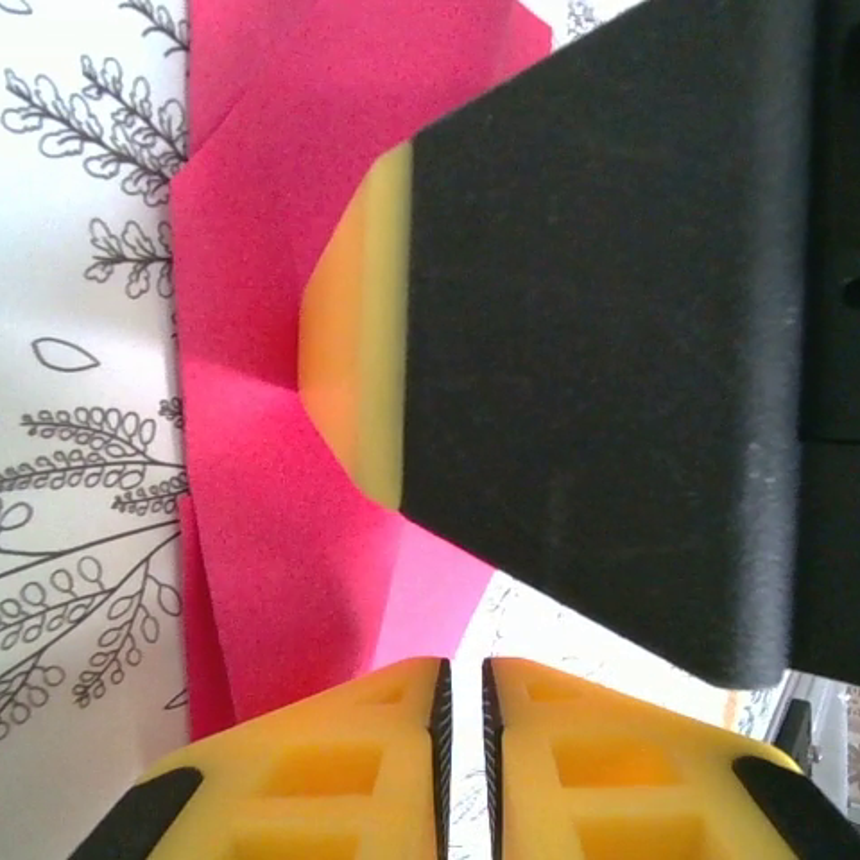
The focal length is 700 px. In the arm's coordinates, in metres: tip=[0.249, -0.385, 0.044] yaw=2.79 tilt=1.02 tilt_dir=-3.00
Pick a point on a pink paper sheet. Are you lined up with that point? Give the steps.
Pink paper sheet: pixel (323, 590)
Where the gripper would land, going straight down: (330, 650)
Error right in the picture ≈ -0.002 m
Error up in the picture ≈ 0.010 m
Picture right, in the arm's axes = (cos(yaw), sin(yaw)) = (cos(2.79), sin(2.79)) = (-0.939, 0.344)
Picture up, in the arm's axes = (-sin(yaw), cos(yaw)) = (-0.344, -0.939)
Move = error right · picture right + error up · picture up = -0.002 · (-0.939, 0.344) + 0.010 · (-0.344, -0.939) = (-0.002, -0.010) m
Target = tip + move = (0.249, -0.385) + (-0.002, -0.010) = (0.247, -0.395) m
Length of the move = √((-0.002)² + (-0.010)²) = 0.010 m
Lined up (within 0.02 m)? 0.010 < 0.02, so yes
